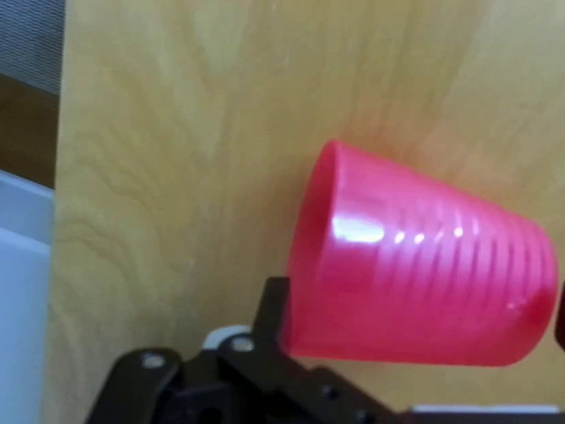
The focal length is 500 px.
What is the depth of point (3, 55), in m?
1.077
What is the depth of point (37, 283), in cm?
100.8
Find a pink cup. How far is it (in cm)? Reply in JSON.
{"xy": [422, 271], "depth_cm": 15.3}
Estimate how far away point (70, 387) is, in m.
0.284
